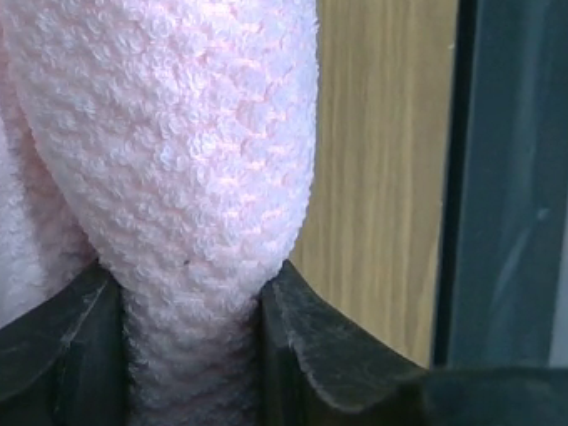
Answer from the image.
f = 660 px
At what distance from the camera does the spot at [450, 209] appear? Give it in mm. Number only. 285
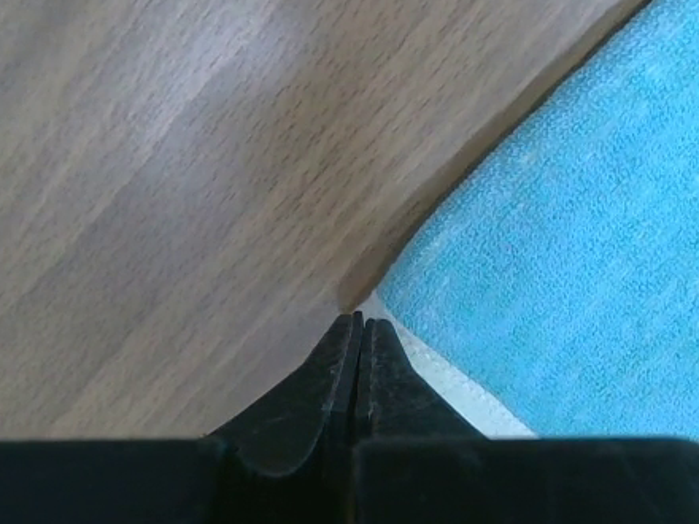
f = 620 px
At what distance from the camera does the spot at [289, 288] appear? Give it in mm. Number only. 169
